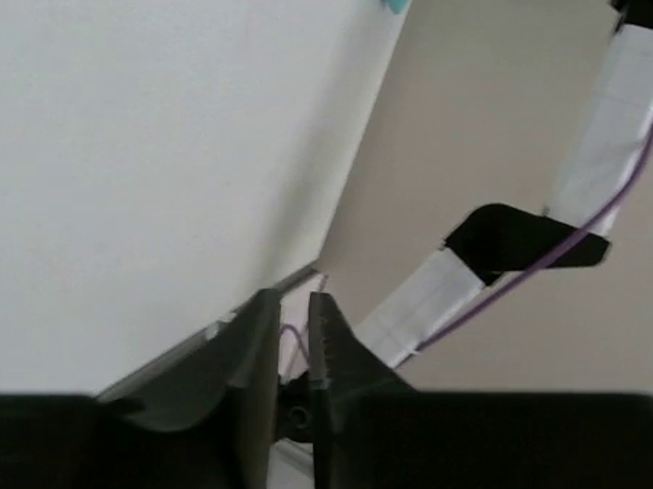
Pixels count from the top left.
- estimated 3D distance, pixel <284, 256> to pixel <32, 181>: 43.5cm
- pixel <362, 88> distance to camera: 67.7cm
- camera-to-pixel <387, 286> distance: 82.7cm
- range to pixel <36, 381>: 33.7cm
- pixel <32, 181> depth estimate: 26.4cm
